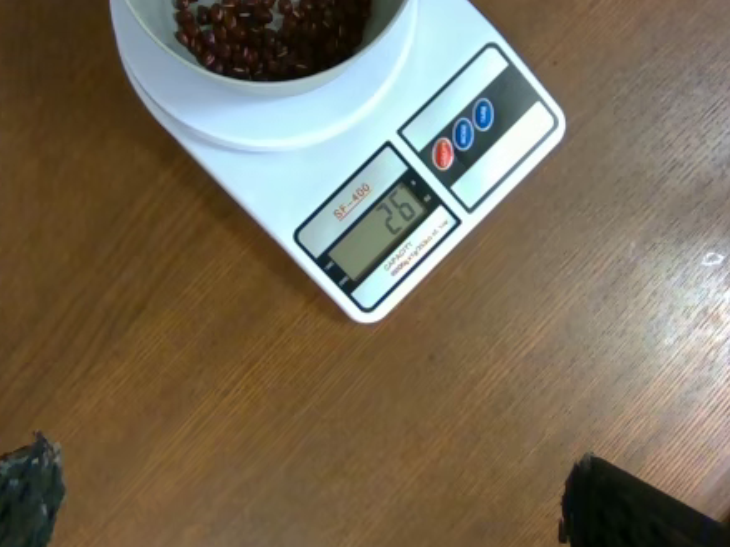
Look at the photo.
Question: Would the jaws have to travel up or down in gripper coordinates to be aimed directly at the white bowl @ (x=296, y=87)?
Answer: up

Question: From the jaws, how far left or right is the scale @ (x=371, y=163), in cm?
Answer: 2.5 centimetres right

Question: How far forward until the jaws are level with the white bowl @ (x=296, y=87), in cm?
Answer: 15.3 centimetres

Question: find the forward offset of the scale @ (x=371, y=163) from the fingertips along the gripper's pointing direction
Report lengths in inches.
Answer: 7.8 inches

